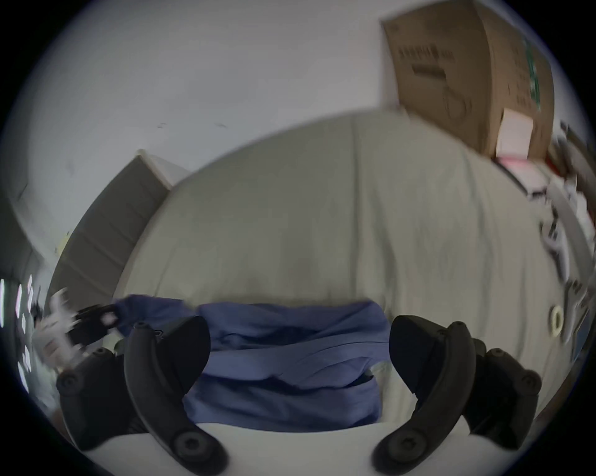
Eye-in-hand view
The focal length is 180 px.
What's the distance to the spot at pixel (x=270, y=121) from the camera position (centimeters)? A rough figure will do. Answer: 77 centimeters
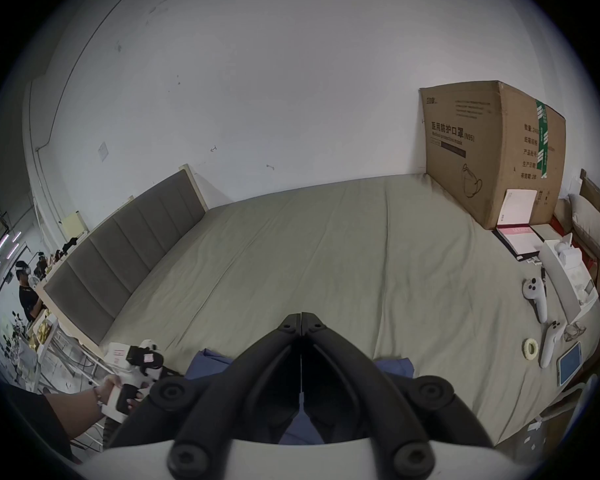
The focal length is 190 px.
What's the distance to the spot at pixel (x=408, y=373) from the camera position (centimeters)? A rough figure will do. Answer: 23 centimeters
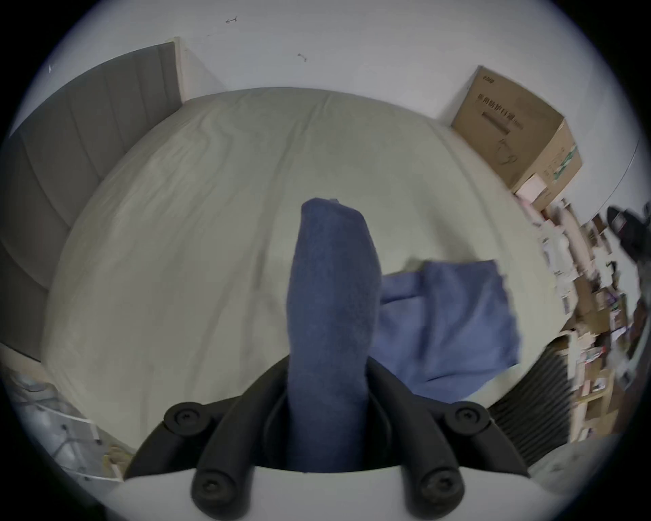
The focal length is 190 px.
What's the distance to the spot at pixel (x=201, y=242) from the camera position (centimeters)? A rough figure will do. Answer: 21 centimeters
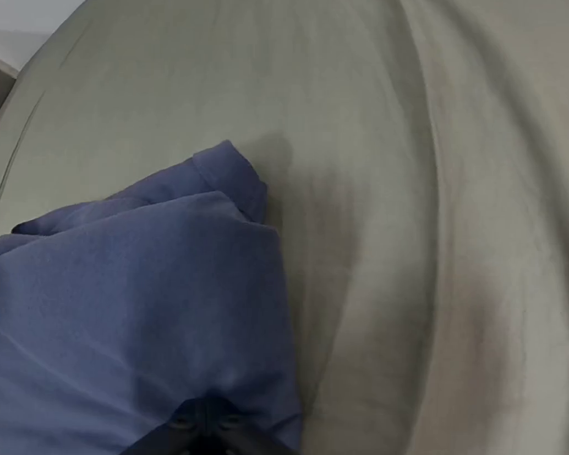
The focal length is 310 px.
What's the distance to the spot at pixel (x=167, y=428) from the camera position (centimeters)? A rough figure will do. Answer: 7 centimeters
